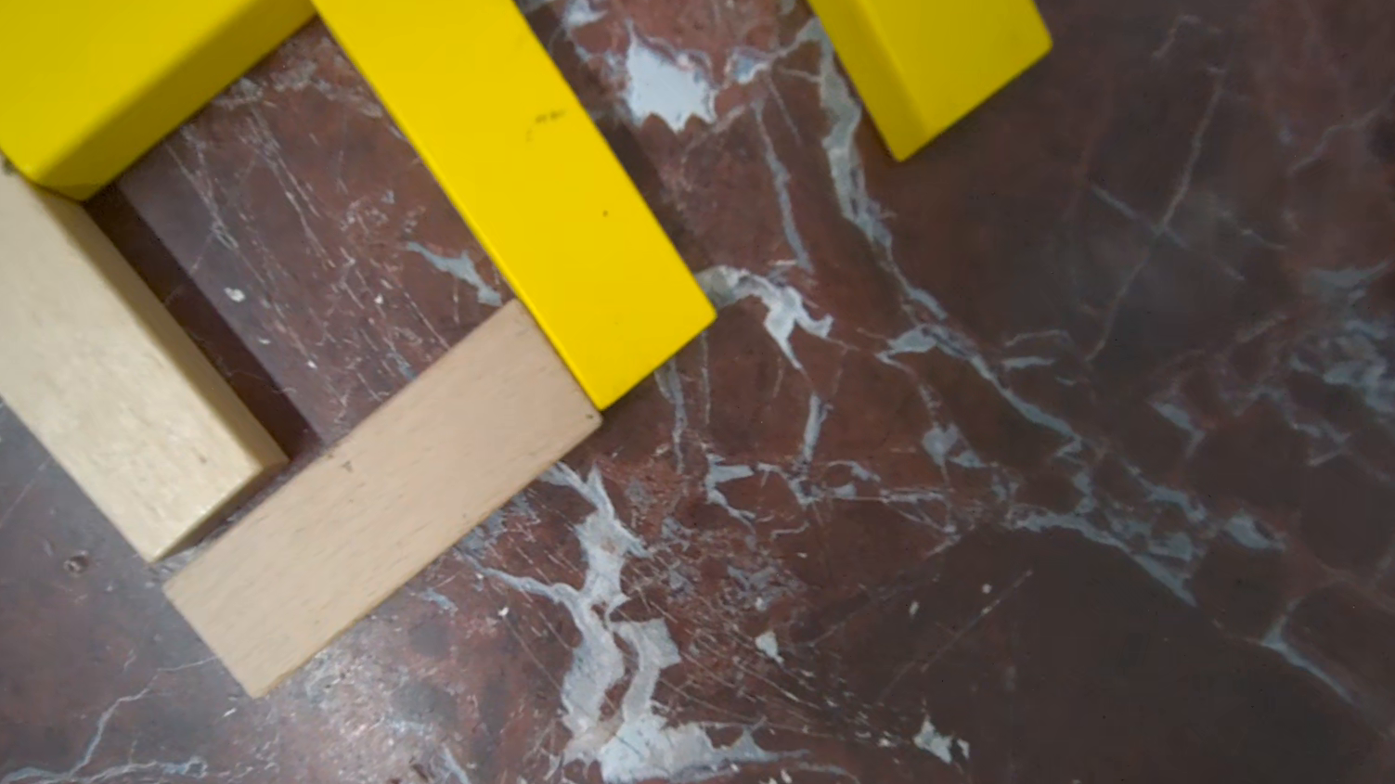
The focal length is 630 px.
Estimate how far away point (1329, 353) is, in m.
0.152
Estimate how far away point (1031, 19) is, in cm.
12.3
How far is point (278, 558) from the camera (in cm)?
12.6
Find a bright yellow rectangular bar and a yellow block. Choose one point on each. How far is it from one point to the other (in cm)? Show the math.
Bright yellow rectangular bar: at (88, 38), depth ≈ 11.4 cm
Yellow block: at (429, 27), depth ≈ 11.6 cm
Offset across the image ≈ 6.2 cm
Depth offset = 11.6 - 11.4 = 0.2 cm
Straight-line distance = √(offset across the image² + depth offset²) = √(6.2² + 0.2²) = 6.2 cm
